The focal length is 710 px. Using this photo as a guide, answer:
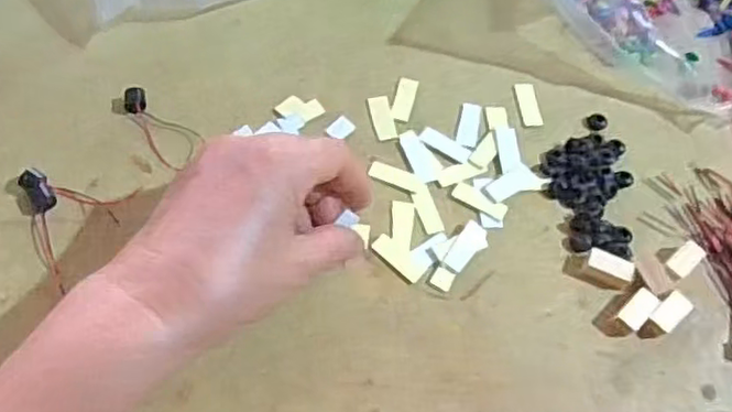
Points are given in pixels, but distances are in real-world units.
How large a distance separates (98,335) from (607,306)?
0.784 feet

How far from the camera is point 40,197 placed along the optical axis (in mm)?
340

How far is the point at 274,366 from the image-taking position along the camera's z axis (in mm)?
323

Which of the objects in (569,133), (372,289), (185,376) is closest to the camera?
(185,376)

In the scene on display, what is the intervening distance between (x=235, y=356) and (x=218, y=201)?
3.40 inches

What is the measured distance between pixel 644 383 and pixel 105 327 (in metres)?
0.244

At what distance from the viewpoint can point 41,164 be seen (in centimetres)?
35.2

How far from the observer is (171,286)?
252 mm

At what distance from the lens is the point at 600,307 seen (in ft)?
1.180

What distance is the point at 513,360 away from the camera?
0.343m

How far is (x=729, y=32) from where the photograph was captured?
1.476ft

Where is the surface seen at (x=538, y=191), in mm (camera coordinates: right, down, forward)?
(87, -8, 383)

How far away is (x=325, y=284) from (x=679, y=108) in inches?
8.86

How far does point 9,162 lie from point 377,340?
21.1 cm

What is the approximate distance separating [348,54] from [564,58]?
4.91 inches

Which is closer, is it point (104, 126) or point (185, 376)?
point (185, 376)

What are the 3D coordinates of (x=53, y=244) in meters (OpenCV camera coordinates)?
(-0.155, 0.019, 0.333)

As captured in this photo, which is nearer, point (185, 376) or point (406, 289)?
point (185, 376)

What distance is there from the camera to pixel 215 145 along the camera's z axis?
288 mm

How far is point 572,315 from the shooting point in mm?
356

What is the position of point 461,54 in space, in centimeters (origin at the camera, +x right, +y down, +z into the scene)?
(5.4, -8.9, 42.4)

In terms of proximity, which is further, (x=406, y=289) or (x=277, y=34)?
(x=277, y=34)

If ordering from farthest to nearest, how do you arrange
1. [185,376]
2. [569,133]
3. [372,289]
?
[569,133], [372,289], [185,376]
